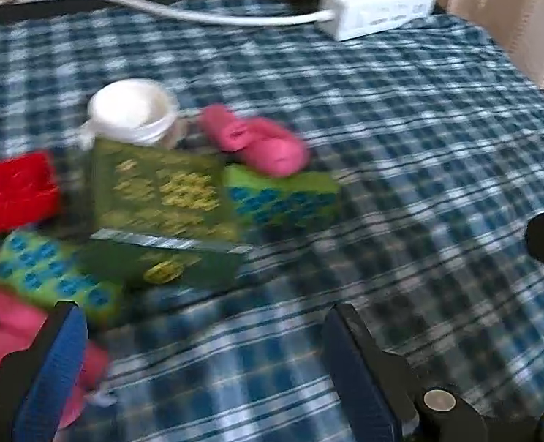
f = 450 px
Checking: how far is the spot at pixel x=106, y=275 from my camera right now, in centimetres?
17.6 centimetres

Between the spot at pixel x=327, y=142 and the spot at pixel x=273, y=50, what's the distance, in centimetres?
12.2 centimetres

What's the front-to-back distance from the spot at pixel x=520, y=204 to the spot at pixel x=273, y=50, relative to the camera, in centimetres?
6.7 centimetres

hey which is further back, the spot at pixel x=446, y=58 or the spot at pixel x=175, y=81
The spot at pixel x=446, y=58

